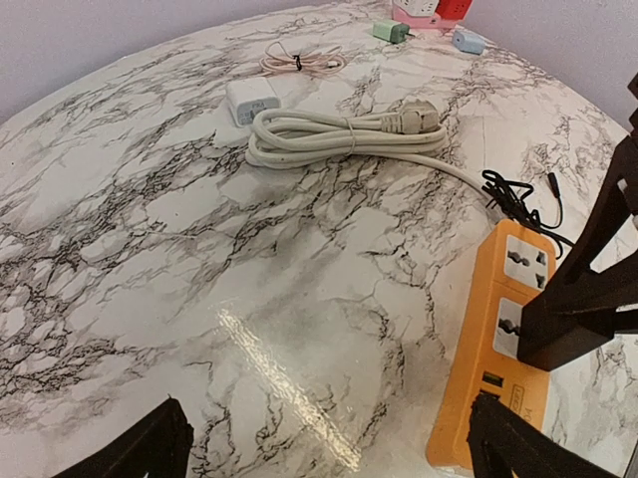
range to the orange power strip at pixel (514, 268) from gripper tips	15.0 centimetres.
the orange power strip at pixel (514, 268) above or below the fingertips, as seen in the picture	Above.
